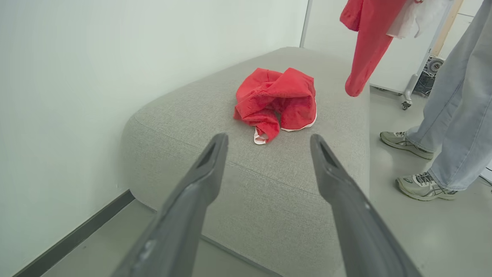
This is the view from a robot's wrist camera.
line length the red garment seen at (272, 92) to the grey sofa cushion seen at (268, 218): 23 cm
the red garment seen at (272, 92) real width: 16 cm
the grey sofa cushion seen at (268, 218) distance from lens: 37 cm
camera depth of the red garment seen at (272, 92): 38 cm
